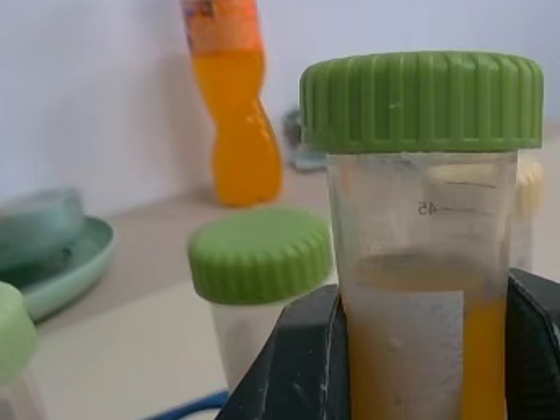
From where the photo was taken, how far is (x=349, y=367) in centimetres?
8.9

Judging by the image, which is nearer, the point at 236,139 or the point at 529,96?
the point at 529,96

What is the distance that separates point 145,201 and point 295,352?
1.854 feet

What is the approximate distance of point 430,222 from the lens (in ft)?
0.264

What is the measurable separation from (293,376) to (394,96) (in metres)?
0.035

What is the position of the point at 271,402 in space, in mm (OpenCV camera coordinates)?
(-1, 21, 68)

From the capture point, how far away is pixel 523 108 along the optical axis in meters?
0.079

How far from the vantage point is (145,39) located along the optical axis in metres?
0.599

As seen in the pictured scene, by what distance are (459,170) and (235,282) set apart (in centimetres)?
7.5

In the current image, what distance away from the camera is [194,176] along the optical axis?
65.0 cm

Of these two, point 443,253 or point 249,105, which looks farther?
point 249,105

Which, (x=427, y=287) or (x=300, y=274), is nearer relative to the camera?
(x=427, y=287)

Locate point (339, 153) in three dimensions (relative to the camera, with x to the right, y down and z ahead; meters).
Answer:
(0.008, -0.007, 0.084)

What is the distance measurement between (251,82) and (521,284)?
0.489 meters

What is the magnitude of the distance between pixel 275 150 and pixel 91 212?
6.87 inches

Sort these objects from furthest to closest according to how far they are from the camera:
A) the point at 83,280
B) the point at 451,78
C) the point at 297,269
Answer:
the point at 83,280 > the point at 297,269 > the point at 451,78

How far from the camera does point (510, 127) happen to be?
78 mm

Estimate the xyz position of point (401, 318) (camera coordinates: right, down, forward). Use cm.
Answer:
(1.6, 1.4, 8.3)

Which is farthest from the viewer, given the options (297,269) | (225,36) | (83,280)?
(225,36)

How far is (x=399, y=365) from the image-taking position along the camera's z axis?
8.4 cm

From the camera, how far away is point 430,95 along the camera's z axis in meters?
0.076

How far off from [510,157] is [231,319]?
8.5 centimetres

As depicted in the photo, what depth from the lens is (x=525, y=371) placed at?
3.03 inches
